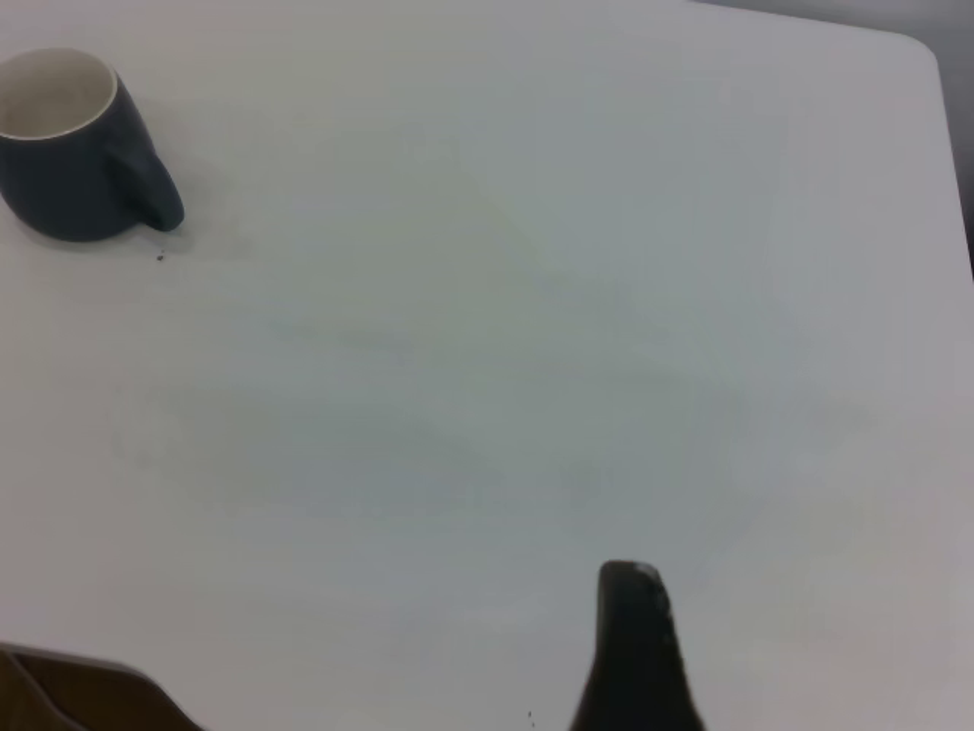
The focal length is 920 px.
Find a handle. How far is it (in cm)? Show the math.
Position in the image: (143, 181)
Opposite edges: (125, 148), (169, 230)
Apparent size = √((169 − 125)² + (230 − 148)²) = 93 px
Real size ≈ 5.7 cm
Depth = focal length × real size ÷ apparent size = 920 × 5.7 ÷ 93 = 56.4 cm
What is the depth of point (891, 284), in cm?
59.9
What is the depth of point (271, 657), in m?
0.46
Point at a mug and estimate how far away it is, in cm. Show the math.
Position in the image: (82, 174)
Opposite edges: (72, 48), (96, 239)
Apparent size = √((96 − 72)² + (239 − 48)²) = 193 px
Real size ≈ 11.1 cm
Depth = focal length × real size ÷ apparent size = 920 × 11.1 ÷ 193 = 52.9 cm
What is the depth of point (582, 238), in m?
0.61
